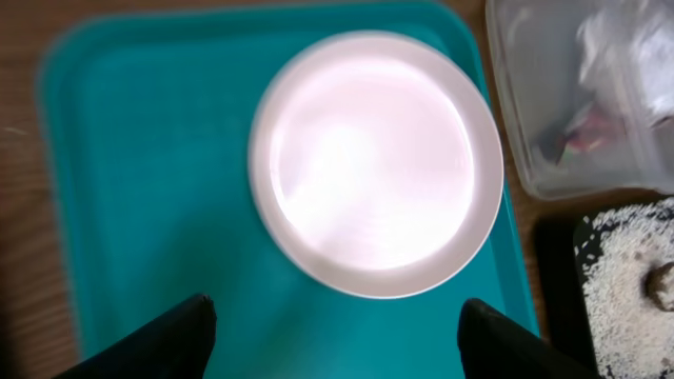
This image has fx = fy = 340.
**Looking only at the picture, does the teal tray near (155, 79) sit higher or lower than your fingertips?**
Higher

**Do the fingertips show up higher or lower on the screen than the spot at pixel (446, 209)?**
Lower

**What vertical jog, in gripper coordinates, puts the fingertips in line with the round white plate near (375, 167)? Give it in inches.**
1.0in down

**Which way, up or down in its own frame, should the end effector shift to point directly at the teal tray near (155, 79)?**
Up

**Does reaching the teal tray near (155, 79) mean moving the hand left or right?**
Left

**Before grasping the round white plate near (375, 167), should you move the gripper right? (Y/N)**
Y

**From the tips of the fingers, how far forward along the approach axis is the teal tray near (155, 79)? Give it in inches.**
6.7in

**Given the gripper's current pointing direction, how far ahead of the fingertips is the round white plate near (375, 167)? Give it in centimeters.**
16.5cm

